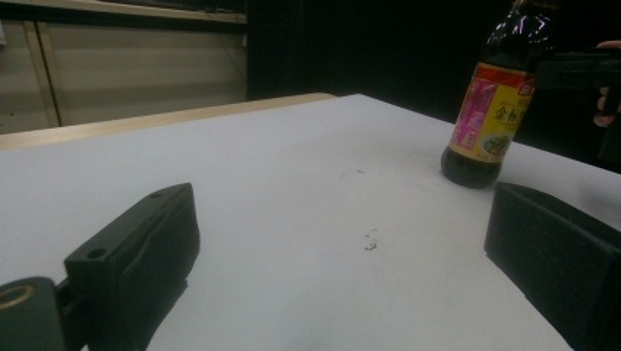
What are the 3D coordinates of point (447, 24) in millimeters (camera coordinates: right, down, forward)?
(348, -387, 805)

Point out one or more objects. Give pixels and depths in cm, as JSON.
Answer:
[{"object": "bottle", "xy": [500, 110], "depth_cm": 32.1}]

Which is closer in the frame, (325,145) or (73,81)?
(325,145)

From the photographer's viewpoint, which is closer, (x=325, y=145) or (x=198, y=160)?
(x=198, y=160)

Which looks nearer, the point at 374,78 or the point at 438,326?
the point at 438,326

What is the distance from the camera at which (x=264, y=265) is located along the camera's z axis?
0.712 ft

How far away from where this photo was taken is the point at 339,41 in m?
1.140

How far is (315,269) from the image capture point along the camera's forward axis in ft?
0.720

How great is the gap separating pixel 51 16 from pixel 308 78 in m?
0.916

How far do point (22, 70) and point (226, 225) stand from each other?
4.495 feet

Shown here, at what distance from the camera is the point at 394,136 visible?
1.609 ft

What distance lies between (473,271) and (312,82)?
1.194 meters

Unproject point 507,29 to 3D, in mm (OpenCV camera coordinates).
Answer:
(186, -138, 298)

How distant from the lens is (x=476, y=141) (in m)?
0.343

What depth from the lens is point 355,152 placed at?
1.349 feet

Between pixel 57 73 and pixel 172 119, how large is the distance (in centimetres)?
108.5

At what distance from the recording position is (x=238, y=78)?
1.894 m

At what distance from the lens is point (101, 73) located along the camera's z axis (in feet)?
4.349
